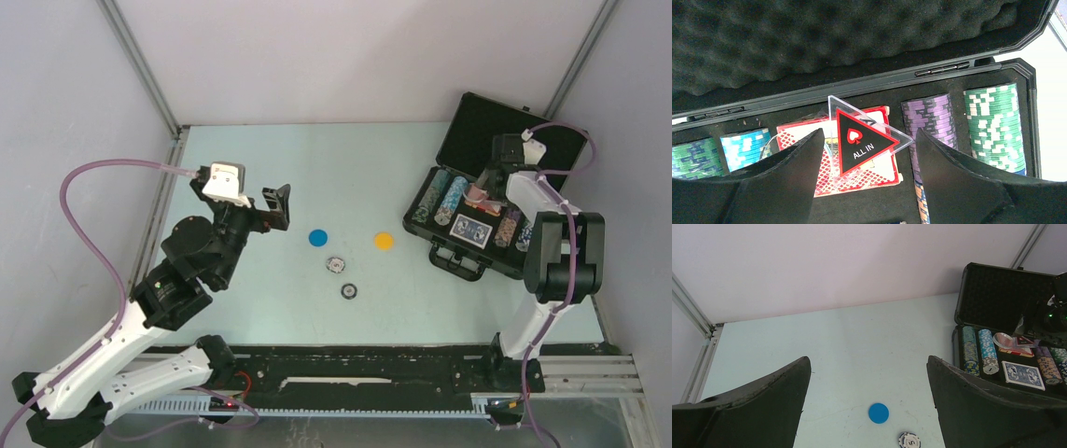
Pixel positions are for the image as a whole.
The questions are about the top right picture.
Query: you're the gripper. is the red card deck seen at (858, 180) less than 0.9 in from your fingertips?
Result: no
